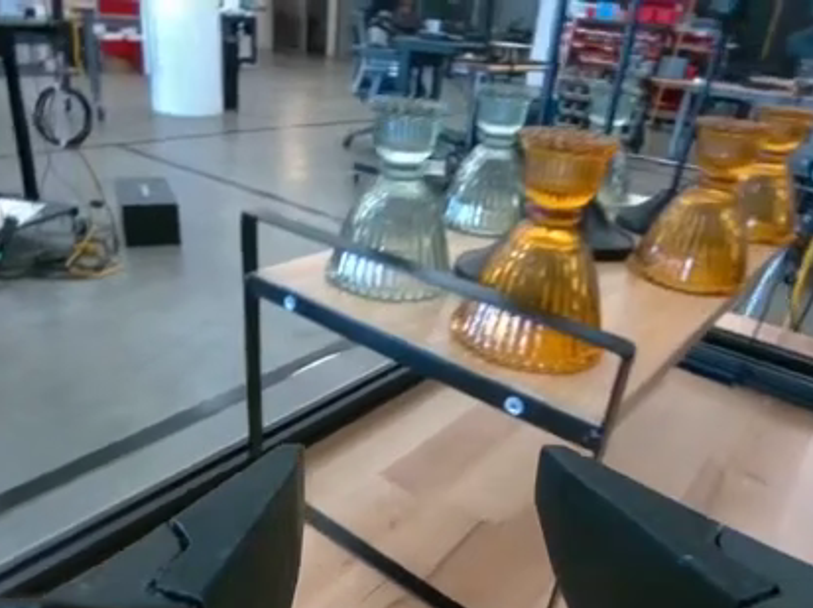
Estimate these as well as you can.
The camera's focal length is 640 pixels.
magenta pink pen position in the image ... magenta pink pen not visible
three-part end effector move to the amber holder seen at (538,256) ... right by 64 millimeters, up by 3 millimeters, forward by 178 millimeters
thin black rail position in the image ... (439,325)
